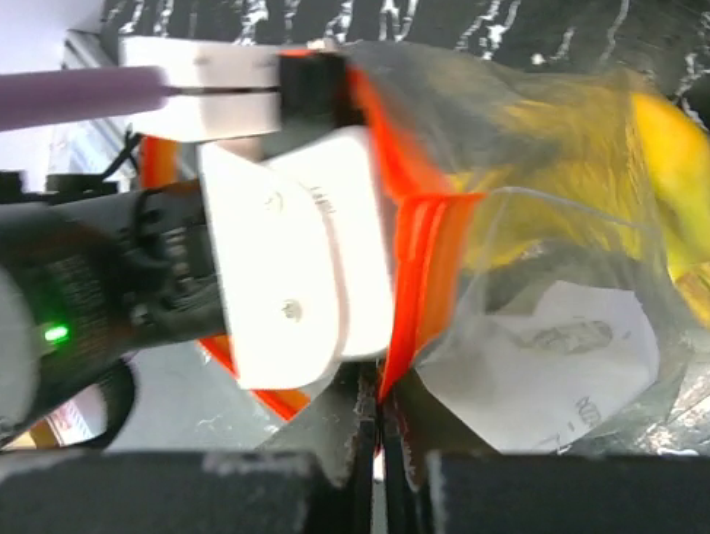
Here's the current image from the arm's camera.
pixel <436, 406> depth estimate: 9.5 cm
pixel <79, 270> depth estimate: 14.2 cm
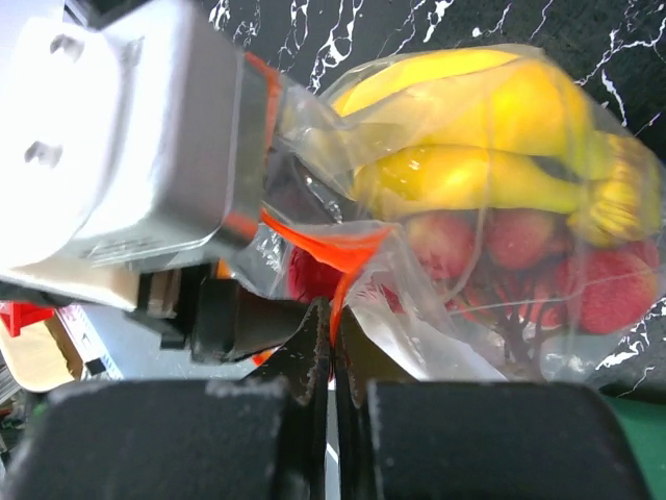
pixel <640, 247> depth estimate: 21.1 cm
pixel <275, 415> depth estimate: 3.5 cm
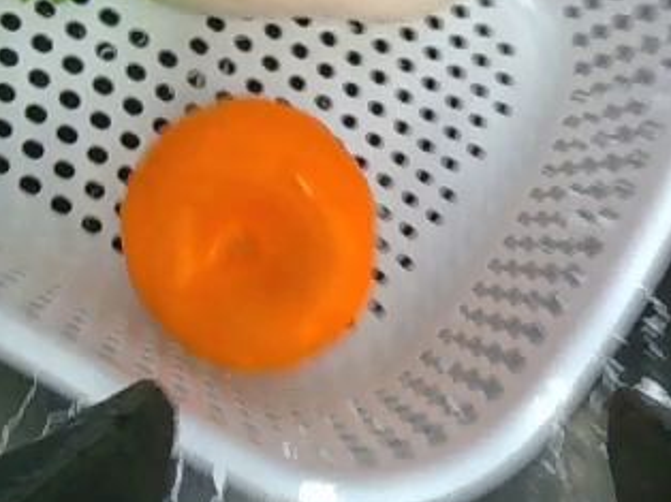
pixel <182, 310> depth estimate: 25.1 cm
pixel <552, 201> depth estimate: 30.6 cm
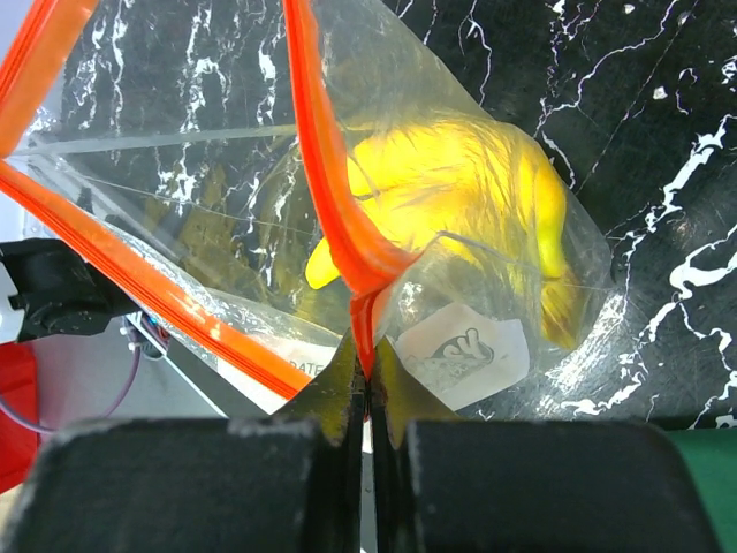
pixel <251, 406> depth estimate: 45.9 cm
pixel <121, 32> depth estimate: 47.3 cm
